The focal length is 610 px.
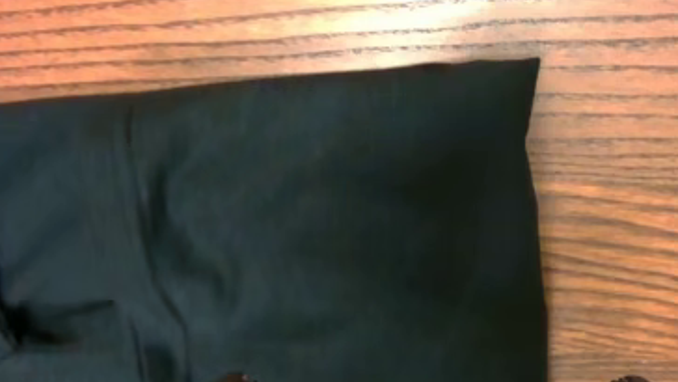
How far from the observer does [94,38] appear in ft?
0.847

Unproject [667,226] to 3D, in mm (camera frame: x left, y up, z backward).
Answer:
(-129, -14, -221)

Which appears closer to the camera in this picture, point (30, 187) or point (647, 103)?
point (647, 103)

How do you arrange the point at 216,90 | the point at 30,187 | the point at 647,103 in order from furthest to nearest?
the point at 30,187 > the point at 216,90 > the point at 647,103

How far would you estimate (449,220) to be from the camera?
23.4cm

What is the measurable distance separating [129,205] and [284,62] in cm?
8.6

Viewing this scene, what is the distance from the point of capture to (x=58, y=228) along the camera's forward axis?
271 mm

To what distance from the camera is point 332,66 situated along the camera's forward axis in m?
0.238

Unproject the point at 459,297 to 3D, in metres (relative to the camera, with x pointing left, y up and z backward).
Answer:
(-0.049, -0.043, -0.240)

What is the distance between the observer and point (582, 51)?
0.705 feet

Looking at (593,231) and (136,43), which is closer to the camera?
(593,231)

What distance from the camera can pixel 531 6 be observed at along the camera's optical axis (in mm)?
216

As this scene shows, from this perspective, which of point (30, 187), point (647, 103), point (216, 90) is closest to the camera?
point (647, 103)

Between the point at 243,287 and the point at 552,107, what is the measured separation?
0.145 metres

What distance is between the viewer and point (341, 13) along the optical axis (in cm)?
23.3

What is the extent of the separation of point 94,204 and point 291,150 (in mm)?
87

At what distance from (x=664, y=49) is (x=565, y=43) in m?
0.036

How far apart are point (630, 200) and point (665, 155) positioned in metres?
0.022

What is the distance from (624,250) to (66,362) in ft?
0.799

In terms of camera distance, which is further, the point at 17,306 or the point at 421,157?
the point at 17,306

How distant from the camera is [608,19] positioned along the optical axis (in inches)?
8.28

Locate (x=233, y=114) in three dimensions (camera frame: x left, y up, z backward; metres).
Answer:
(0.039, 0.030, -0.243)

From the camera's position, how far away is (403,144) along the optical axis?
0.230m
